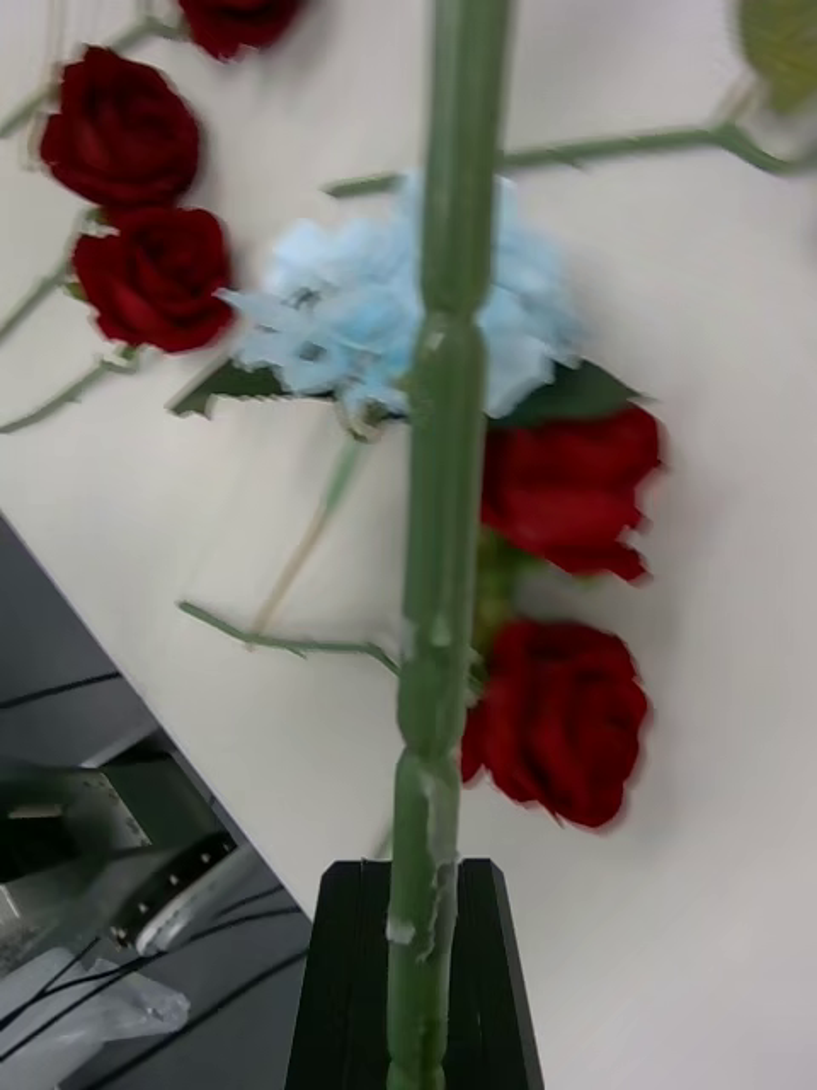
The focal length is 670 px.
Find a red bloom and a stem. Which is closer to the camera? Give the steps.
Red bloom: pixel (565, 721), depth ≈ 25.2 cm
Stem: pixel (302, 649), depth ≈ 40.2 cm
Depths: 25.2 < 40.2
Answer: red bloom
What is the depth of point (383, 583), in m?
0.367
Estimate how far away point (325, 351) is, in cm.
21.7
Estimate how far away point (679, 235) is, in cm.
27.3
